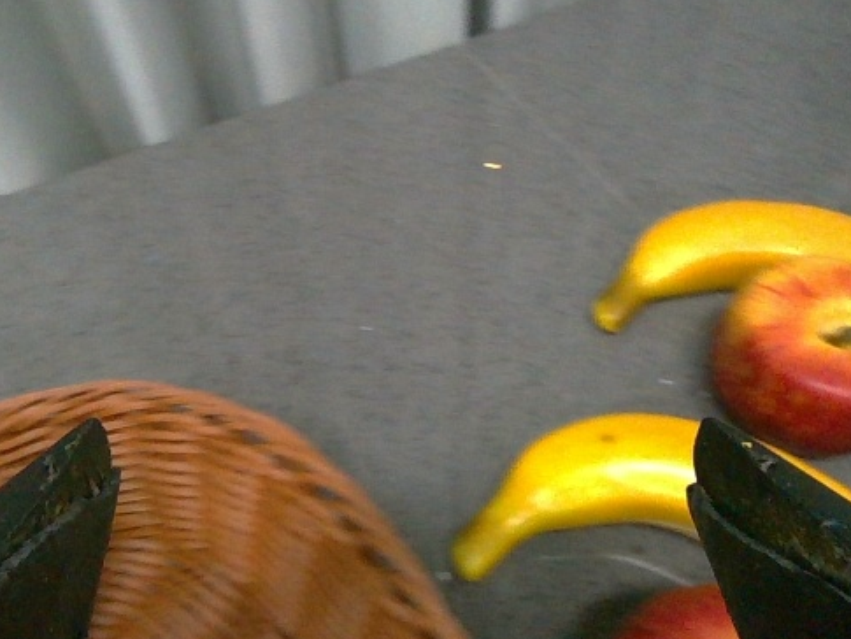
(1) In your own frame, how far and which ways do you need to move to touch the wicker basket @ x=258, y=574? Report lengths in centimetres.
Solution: left by 3.2 cm, down by 14.0 cm, forward by 8.2 cm
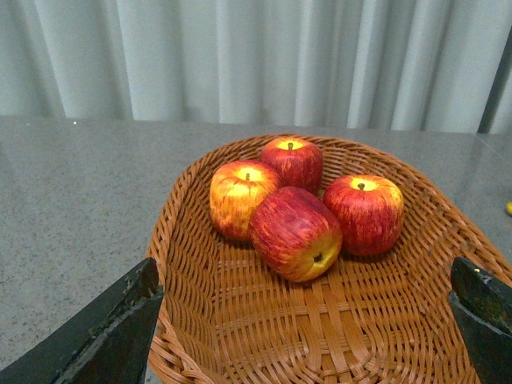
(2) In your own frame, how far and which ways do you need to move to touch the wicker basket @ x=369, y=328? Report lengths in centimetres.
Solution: right by 6.5 cm, down by 14.3 cm, forward by 9.0 cm
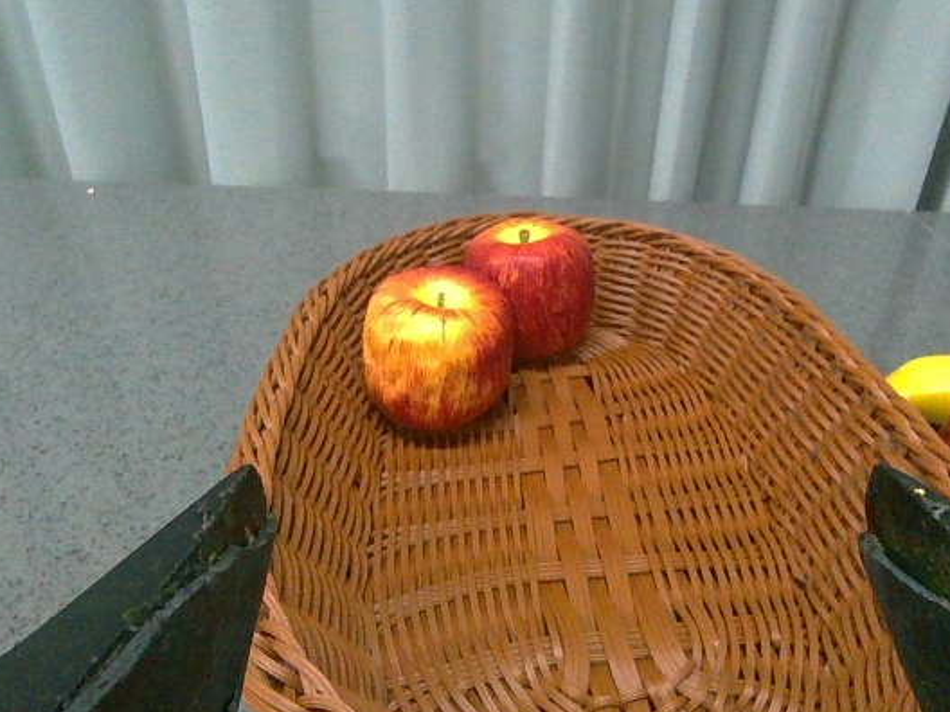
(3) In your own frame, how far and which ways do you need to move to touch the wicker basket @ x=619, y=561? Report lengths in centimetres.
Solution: right by 4.0 cm, down by 14.2 cm, forward by 11.1 cm
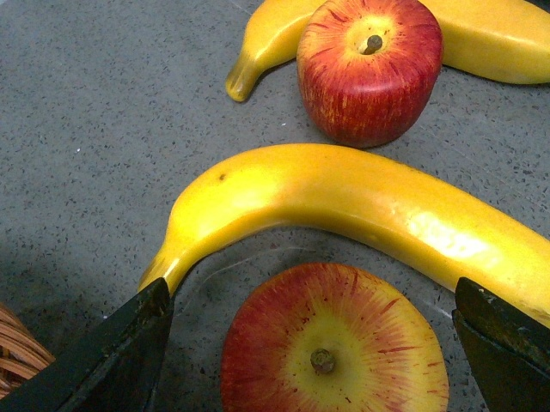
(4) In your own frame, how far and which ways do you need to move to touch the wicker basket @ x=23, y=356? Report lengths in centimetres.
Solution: left by 8.6 cm, down by 2.2 cm, back by 0.9 cm
